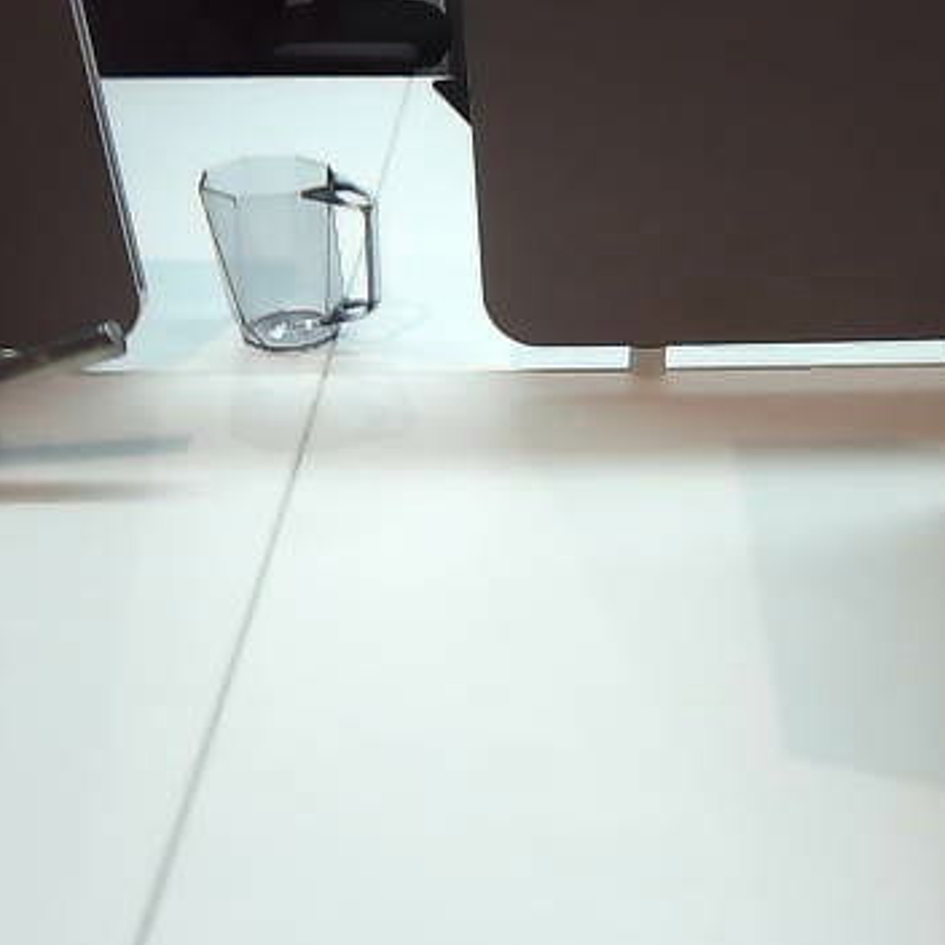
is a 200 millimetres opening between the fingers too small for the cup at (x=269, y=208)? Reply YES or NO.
NO
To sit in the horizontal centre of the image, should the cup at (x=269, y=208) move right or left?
right
